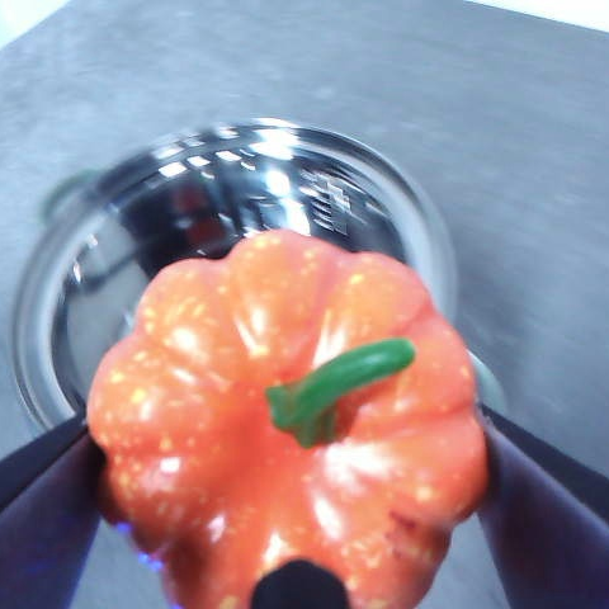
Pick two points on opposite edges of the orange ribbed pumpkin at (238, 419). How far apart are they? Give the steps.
Real span ≈ 6.5 cm
Opposite edges: (89, 419), (476, 419)
Span in the image = 476 - 89 = 387 px
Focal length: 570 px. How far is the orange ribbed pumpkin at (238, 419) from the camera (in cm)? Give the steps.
Distance from the camera = focal length × real span / span in the image = 570 × 6.5 / 387 = 9.6 cm
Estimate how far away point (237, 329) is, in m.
0.097
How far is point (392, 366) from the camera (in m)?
0.084
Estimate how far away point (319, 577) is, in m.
0.072
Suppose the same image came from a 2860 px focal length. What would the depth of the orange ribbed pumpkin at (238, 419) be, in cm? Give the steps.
Distance from the camera = focal length × real span / span in the image = 2860 × 6.5 / 387 = 48.0 cm
